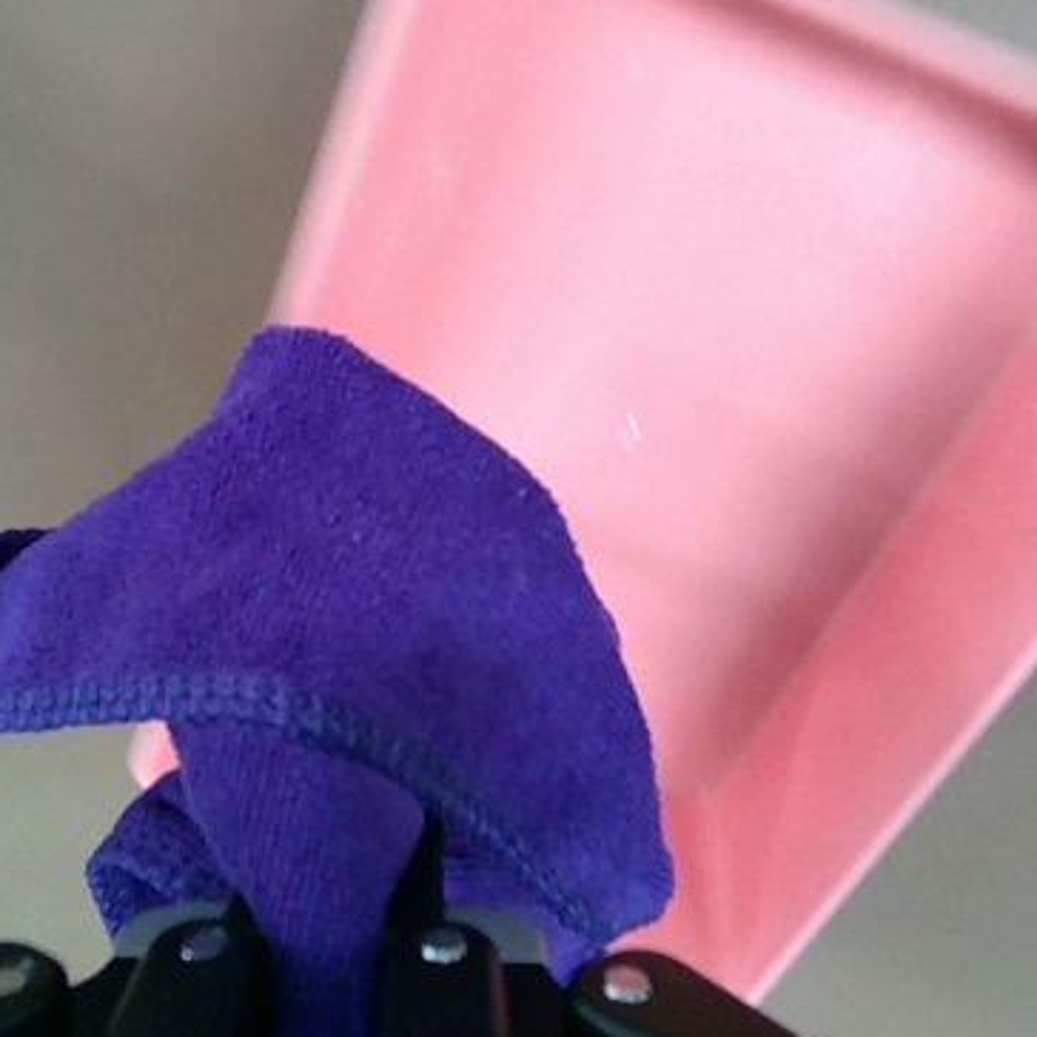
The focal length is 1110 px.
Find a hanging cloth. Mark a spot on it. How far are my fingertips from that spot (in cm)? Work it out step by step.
Where the fingertips would meet: pixel (356, 864), depth ≈ 16.4 cm
Hanging cloth: pixel (337, 574), depth ≈ 14.4 cm
Ahead = object depth - fingertip depth = 14.4 - 16.4 = -2.0 cm
Right of the fingertips ≈ -0.1 cm
Down from the fingertips ≈ -4.5 cm
Total distance = sqrt(ahead^2 + right^2 + down^2) = sqrt((-2.0)^2 + (-0.1)^2 + (-4.5)^2) = 4.9 cm
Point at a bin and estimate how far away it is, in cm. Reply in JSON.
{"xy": [736, 317], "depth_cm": 39.3}
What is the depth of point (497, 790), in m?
0.143
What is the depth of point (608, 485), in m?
0.430
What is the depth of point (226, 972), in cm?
11.4
